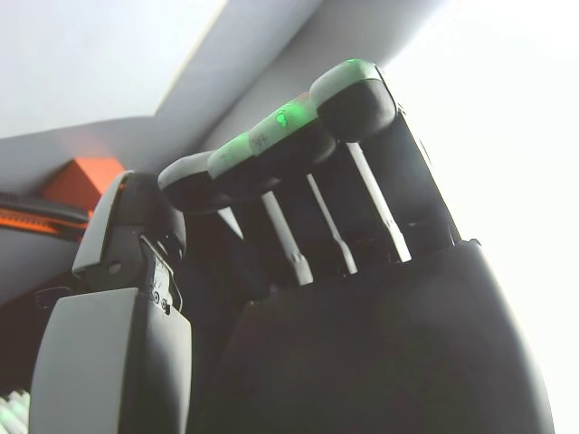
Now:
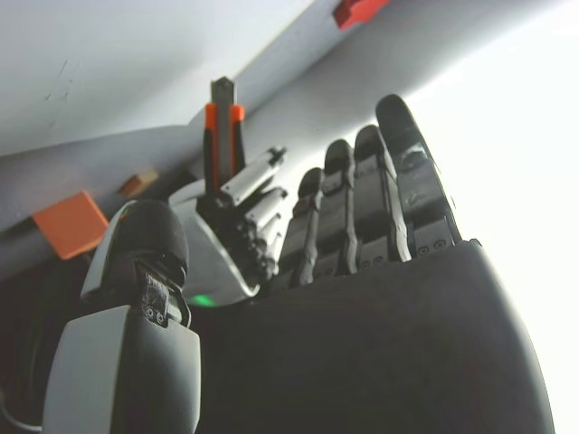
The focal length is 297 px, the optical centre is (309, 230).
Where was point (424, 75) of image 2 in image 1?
[401, 39]
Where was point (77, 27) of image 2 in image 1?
out of view
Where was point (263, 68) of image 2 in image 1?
[225, 47]
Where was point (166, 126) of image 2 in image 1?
[132, 119]
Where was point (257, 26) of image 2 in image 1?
out of view
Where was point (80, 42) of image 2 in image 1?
out of view
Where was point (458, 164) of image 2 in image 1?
[450, 131]
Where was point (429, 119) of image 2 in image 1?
[413, 86]
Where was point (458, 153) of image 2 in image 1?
[448, 119]
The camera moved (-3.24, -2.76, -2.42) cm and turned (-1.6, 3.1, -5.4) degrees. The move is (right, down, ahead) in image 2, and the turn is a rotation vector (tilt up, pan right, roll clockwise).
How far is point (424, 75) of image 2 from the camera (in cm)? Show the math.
Match in image 1: (401, 39)
Lens distortion: small
With the camera's turn undone = (401, 39) rotated by (1.6, -3.1, 5.4) degrees = (403, 39)
Parallax in y = 39 − 75 = -36 px
Pixels from centre = 39 − 230 = -191 px
Depth = (focal length × move down − pixels from centre × move ahead) ÷ parallax = (297 × (-2.76) − (-191) × (-2.42)) ÷ (-36) = (-819.72 − 462.22) ÷ (-36) = -1281.94 ÷ (-36) = 35.6 cm
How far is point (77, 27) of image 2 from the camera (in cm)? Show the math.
Match in image 1: out of view, so can't triangulate
Estimated depth ≈ 12.6 cm
